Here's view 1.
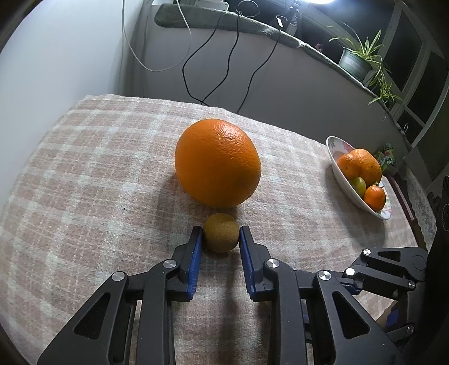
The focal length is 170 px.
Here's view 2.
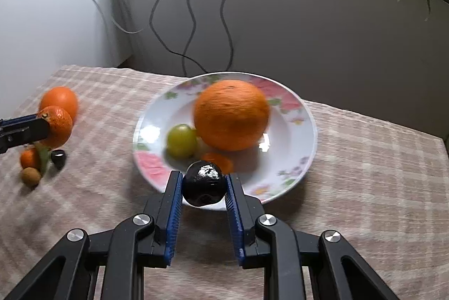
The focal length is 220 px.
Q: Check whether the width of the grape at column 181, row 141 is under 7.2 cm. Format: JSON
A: {"estimate": true}
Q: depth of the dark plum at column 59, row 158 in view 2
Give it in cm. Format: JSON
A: {"estimate_cm": 22.6}
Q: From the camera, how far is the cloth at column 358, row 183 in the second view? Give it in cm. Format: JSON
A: {"estimate_cm": 17.0}
